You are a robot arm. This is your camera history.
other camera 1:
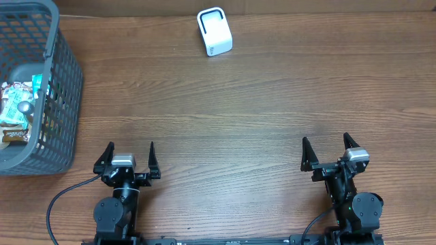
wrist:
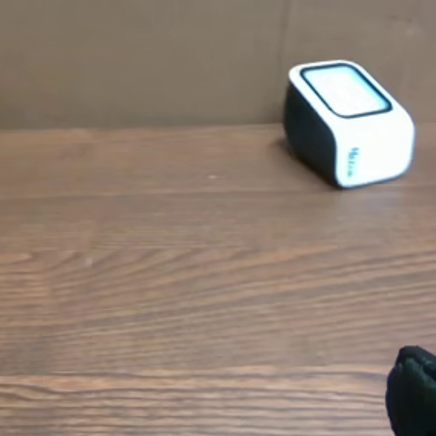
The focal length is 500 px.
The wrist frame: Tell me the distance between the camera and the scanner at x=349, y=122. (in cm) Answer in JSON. {"result_cm": 46}
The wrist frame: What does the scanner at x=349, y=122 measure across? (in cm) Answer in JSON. {"result_cm": 12}
